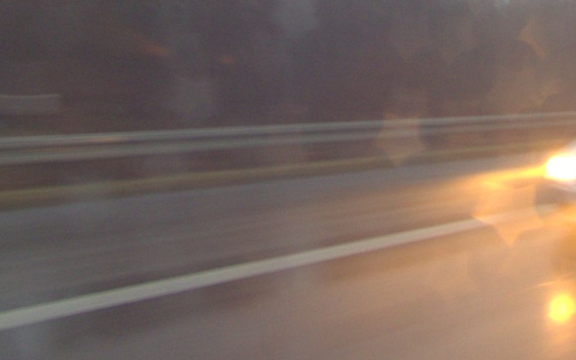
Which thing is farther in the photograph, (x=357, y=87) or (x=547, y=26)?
(x=547, y=26)

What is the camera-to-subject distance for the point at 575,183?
681 centimetres

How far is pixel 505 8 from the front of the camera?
2025 inches

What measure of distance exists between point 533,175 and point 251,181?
14.5 feet

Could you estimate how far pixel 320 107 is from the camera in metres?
36.5

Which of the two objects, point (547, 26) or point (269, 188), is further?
point (547, 26)

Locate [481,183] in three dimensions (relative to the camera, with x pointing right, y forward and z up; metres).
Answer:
(2.78, 10.11, -0.04)

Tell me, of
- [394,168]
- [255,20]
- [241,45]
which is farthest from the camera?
[255,20]

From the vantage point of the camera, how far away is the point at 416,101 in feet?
99.1

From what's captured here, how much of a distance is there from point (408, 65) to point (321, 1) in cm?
748

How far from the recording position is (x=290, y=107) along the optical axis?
26.8 meters

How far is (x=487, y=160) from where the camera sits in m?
13.2

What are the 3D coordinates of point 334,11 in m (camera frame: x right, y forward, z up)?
(2.39, 35.72, 8.37)

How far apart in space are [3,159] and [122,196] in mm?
1492

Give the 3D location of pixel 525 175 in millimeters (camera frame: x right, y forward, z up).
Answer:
(3751, 11115, 71)

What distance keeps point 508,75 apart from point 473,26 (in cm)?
1624

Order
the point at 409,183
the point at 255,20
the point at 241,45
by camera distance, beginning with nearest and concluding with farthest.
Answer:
the point at 409,183, the point at 241,45, the point at 255,20

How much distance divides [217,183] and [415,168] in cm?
359

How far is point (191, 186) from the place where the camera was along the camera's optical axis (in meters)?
10.0

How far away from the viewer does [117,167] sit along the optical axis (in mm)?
13962

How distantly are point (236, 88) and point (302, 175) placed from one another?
1538 cm

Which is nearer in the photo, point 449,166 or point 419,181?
point 419,181

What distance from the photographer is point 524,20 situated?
7552 cm
